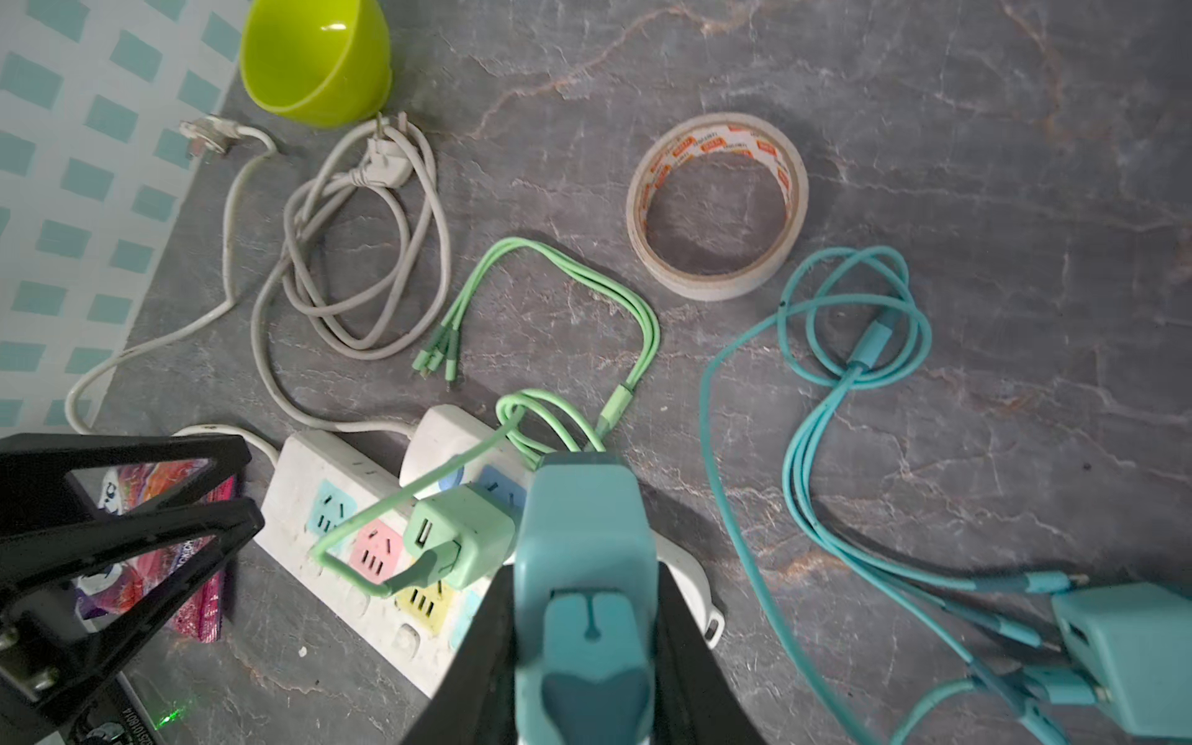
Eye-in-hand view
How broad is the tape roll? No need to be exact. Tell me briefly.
I'd say 9 centimeters.
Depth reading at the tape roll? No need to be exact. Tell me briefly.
23 centimeters or so.
